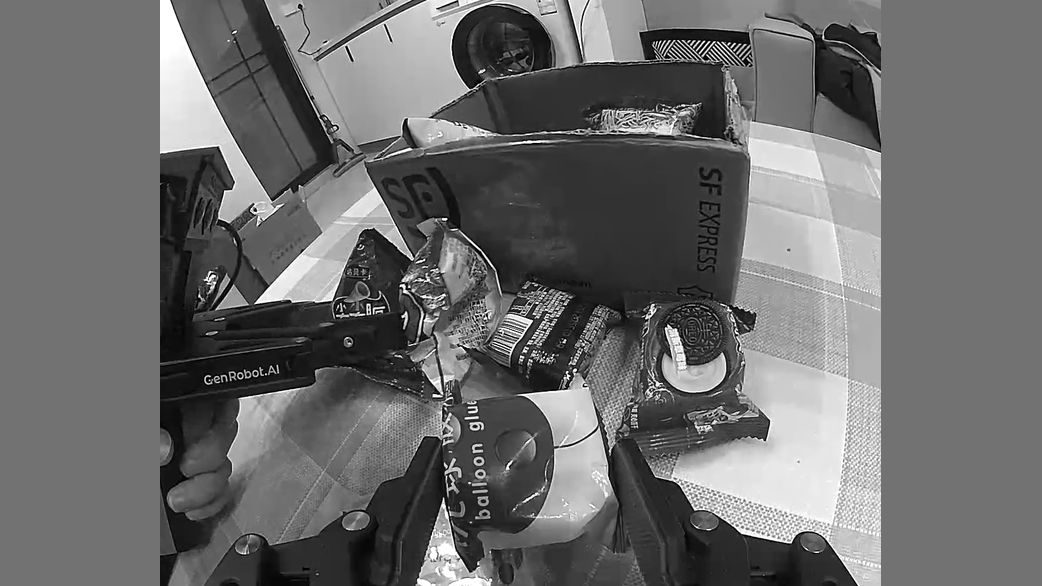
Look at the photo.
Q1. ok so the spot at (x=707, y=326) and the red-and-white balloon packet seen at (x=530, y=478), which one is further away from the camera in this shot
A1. The spot at (x=707, y=326), it's more distant.

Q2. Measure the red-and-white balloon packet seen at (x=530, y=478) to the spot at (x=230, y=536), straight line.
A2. Just about 22.4 centimetres.

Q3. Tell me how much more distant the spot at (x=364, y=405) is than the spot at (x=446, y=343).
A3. Depth difference is 3.0 centimetres.

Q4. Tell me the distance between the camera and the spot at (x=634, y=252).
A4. I'd estimate 17.3 centimetres.

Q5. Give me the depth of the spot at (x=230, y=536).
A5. 15.6 centimetres, roughly.

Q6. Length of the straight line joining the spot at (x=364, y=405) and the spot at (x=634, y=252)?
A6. Best guess: 17.2 centimetres.

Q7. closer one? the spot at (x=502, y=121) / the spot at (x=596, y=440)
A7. Going with the spot at (x=596, y=440).

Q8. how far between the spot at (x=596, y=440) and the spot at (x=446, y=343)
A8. roughly 9.8 centimetres

